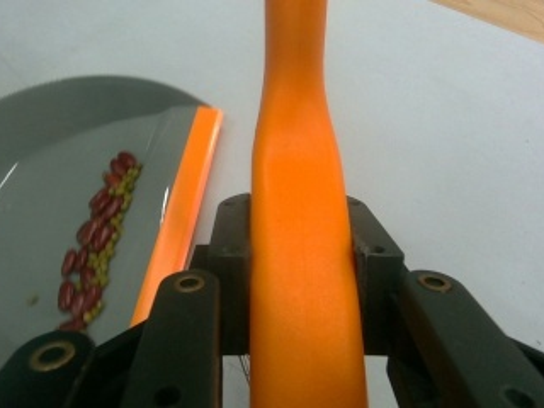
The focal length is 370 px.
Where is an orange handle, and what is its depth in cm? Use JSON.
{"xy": [305, 328], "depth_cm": 7.3}
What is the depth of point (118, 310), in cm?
18.9
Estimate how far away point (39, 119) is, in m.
0.24
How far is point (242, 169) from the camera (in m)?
0.23
